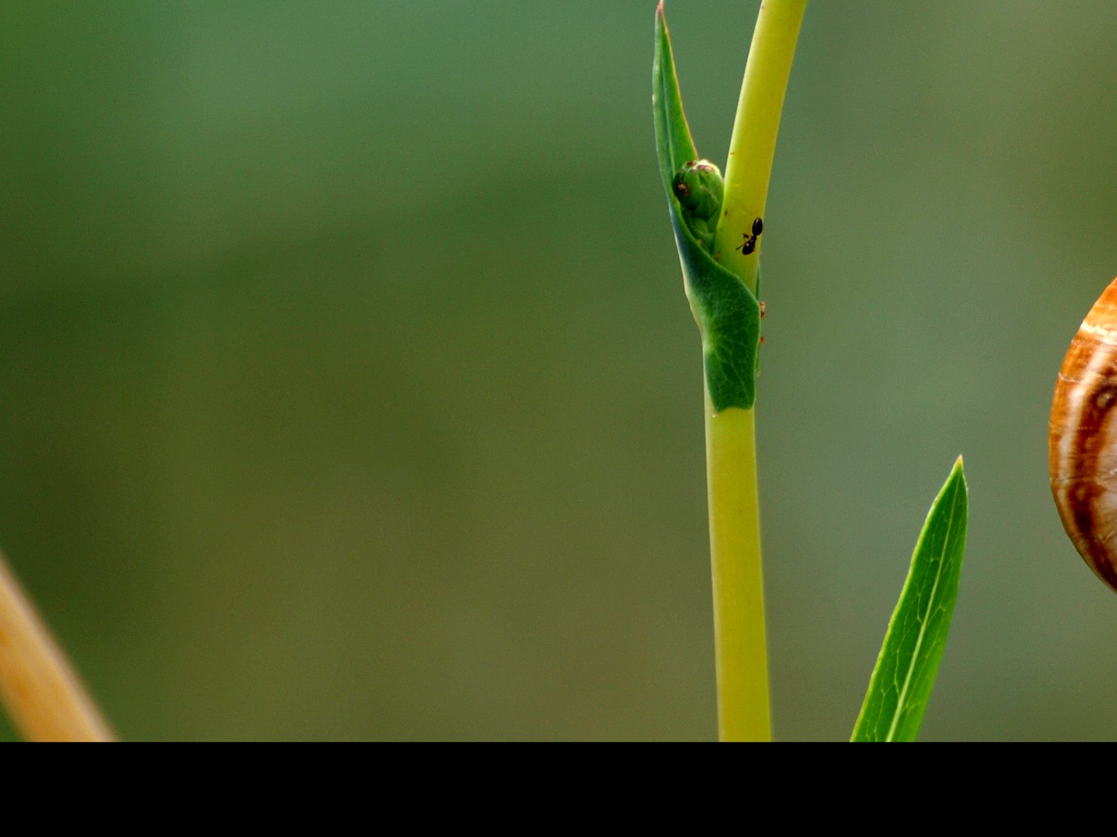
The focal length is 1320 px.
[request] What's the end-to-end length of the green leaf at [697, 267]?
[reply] 0.016 m
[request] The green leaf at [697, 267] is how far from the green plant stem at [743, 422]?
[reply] 0.006 m
